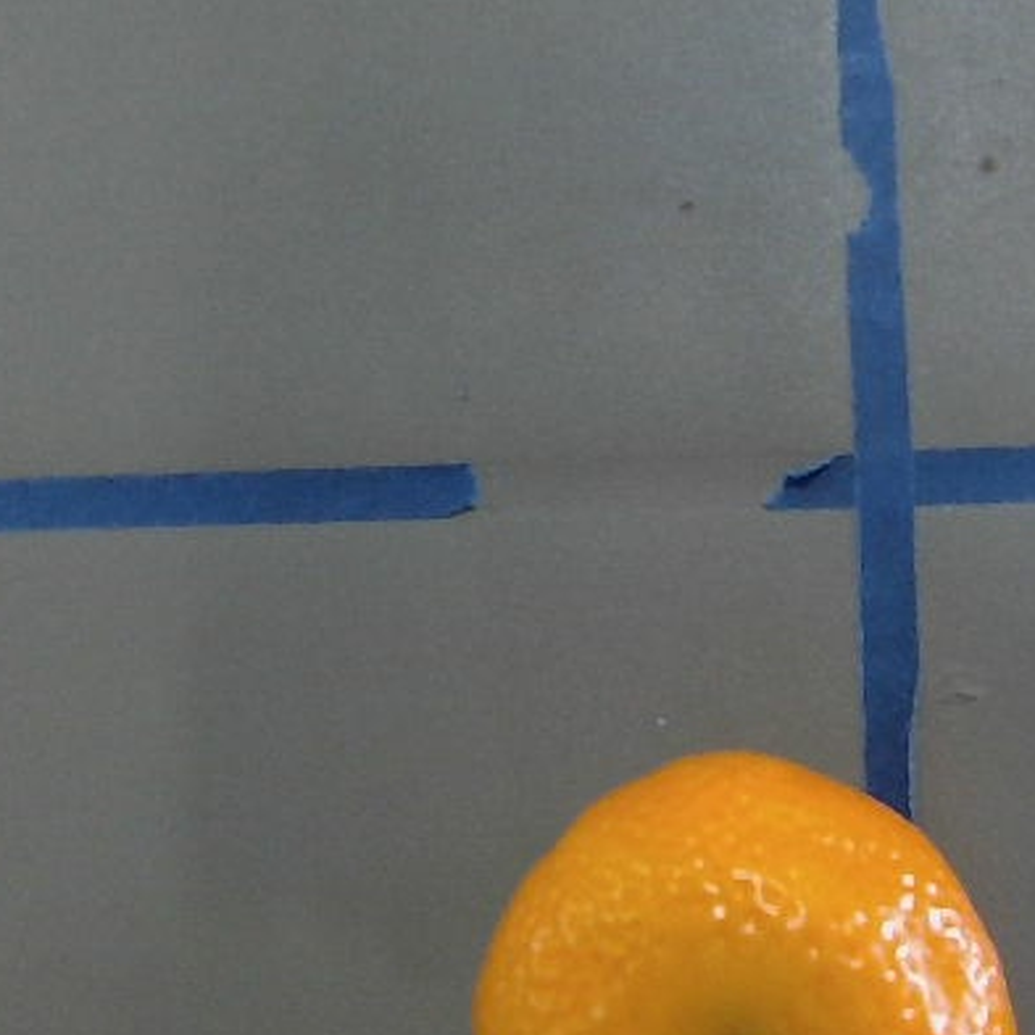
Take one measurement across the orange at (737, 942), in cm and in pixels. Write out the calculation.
Physical span ≈ 6.6 cm
Edge pixels: (493, 942), (991, 942)
Span in the image = 991 - 493 = 498 px
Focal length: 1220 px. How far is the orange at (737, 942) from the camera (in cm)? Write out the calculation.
Distance from the camera = focal length * physical span / span in the image = 1220 * 6.6 / 498 = 16.2 cm
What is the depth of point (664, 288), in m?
0.22
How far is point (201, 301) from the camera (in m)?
0.23
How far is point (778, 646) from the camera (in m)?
0.21
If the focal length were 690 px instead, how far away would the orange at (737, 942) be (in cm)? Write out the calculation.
Distance from the camera = focal length * physical span / span in the image = 690 * 6.6 / 498 = 9.1 cm
